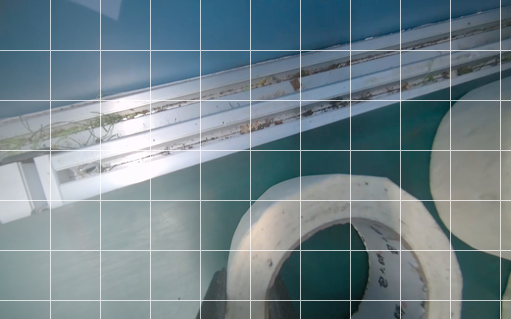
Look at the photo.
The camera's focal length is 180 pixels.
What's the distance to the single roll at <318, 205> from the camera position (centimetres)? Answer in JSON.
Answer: {"value_cm": 7.7}
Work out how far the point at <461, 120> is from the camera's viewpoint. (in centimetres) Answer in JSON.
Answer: {"value_cm": 12.0}
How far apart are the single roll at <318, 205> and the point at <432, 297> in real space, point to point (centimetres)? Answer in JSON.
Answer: {"value_cm": 7.4}
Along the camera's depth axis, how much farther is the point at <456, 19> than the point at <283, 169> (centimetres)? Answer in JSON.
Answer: {"value_cm": 3.3}
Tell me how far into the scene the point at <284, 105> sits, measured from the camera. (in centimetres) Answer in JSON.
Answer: {"value_cm": 12.9}
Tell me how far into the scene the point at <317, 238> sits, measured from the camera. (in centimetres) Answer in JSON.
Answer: {"value_cm": 11.5}
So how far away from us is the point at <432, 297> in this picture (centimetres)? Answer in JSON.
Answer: {"value_cm": 8.6}
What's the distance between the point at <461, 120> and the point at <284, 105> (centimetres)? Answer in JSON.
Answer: {"value_cm": 12.0}
